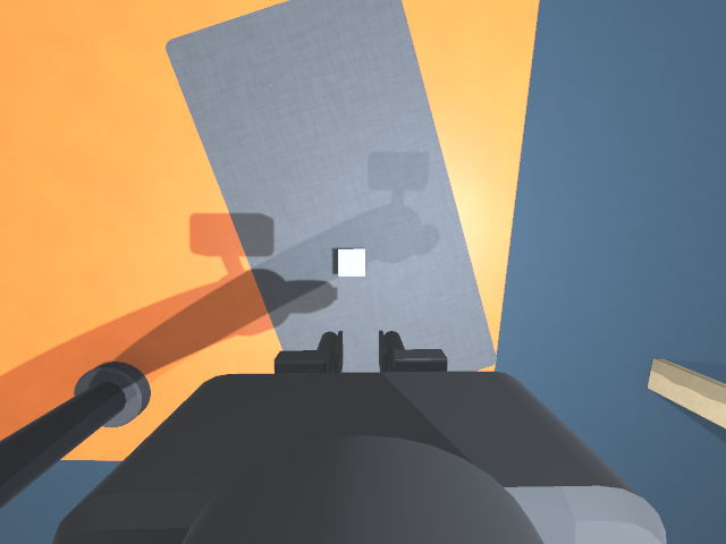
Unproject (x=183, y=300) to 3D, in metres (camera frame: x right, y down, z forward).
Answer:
(-0.251, 0.040, 0.386)

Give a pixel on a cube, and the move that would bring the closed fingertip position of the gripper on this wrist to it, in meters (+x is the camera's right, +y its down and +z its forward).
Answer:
[352, 262], offset (-0.013, -0.052, 0.206)

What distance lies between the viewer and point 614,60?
3.388ft

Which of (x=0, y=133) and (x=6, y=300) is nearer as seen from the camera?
(x=0, y=133)

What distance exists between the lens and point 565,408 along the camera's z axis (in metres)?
1.227

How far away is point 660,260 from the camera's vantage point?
115.0cm

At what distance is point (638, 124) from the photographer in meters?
1.069

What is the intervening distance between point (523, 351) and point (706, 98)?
120.2 centimetres

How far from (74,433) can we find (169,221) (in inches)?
10.31

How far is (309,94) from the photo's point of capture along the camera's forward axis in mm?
355

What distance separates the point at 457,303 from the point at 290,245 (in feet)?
0.827

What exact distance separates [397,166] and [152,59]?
331mm

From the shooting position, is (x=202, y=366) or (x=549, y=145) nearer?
(x=202, y=366)

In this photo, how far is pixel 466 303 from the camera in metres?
0.403

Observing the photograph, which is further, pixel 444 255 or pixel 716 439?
pixel 716 439

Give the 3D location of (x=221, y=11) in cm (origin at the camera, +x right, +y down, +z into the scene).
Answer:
(-17.3, -31.9, 33.8)

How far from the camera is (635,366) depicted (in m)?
1.213

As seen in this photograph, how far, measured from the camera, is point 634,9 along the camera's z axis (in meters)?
1.011
